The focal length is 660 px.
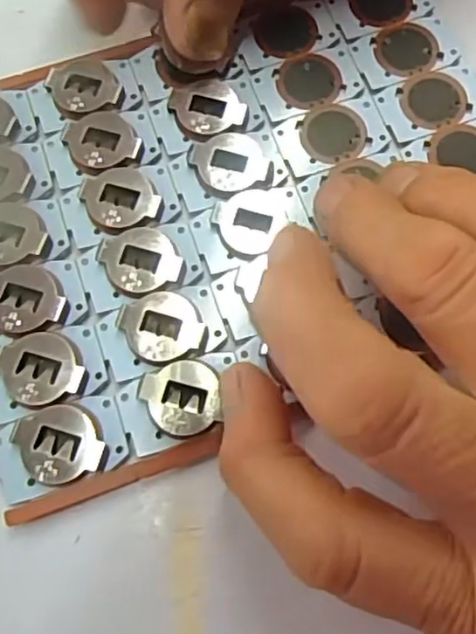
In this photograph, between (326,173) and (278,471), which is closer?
(278,471)

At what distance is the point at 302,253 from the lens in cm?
13.6

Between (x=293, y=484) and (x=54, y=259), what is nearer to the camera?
(x=293, y=484)

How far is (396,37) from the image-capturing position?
0.184 metres

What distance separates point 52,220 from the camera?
172 mm

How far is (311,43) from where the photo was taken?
0.609ft

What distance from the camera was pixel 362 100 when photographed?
0.590 ft

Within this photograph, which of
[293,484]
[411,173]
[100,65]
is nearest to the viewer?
[293,484]

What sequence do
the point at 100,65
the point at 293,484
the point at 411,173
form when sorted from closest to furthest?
the point at 293,484
the point at 411,173
the point at 100,65

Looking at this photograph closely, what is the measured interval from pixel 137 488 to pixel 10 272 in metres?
0.061

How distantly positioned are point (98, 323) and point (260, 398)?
50 mm

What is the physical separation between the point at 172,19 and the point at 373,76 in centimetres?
5.9

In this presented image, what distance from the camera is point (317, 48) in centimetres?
18.5

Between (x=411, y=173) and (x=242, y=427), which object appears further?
(x=411, y=173)

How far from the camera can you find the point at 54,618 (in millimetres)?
152

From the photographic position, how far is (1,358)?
159 mm

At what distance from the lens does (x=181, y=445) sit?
15.6cm

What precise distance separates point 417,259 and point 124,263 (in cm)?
7.6

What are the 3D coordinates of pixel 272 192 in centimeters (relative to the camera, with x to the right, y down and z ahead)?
(0.9, -3.3, 17.3)

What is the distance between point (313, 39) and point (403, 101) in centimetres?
3.3

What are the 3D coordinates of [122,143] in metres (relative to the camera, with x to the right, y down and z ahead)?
(-0.031, -0.047, 0.174)

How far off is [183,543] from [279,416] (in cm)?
4.2

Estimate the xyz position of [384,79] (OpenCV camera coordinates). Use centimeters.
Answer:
(4.2, -6.7, 18.1)
